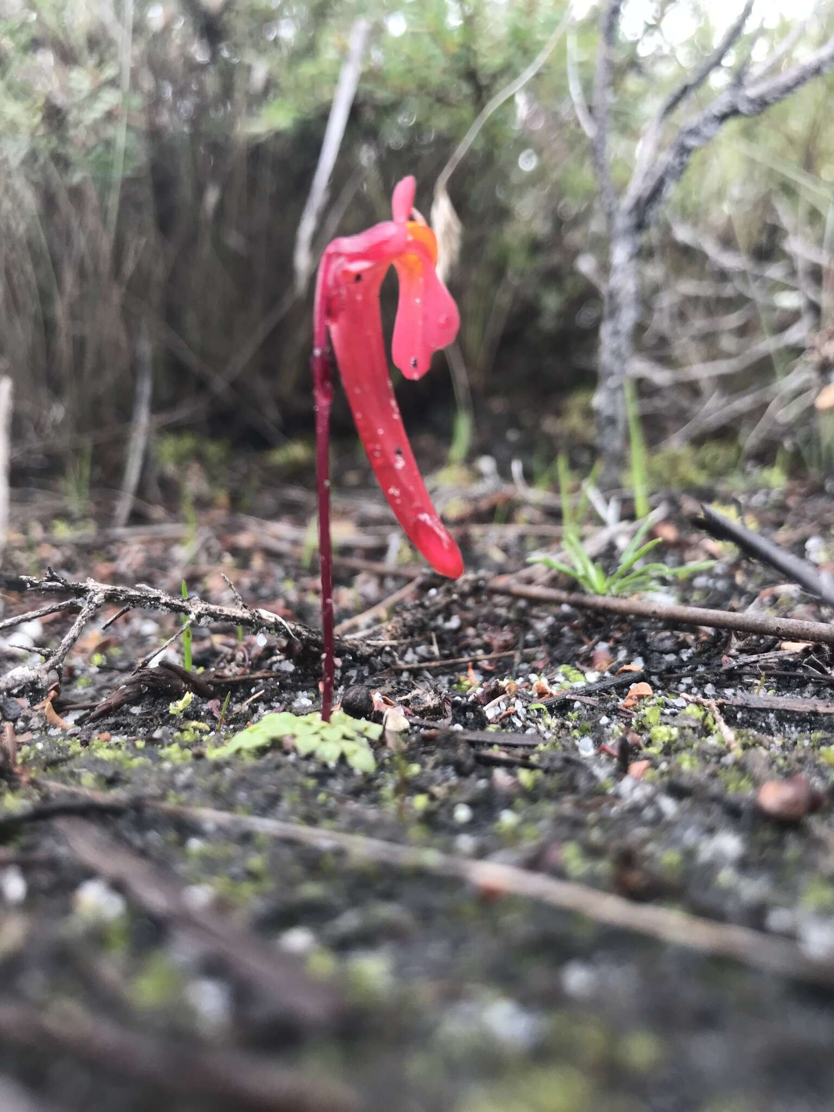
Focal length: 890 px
approx. length of the small green seedling seen at x=624, y=569: 1.9 centimeters
camera-to-red stem seen at x=323, y=513 distance: 7.2 centimeters
distance the red stem seen at x=323, y=513 to the small green seedling seen at x=624, y=569: 3.7 centimeters
estimated depth of the small green seedling seen at x=624, y=569: 9.3 centimeters
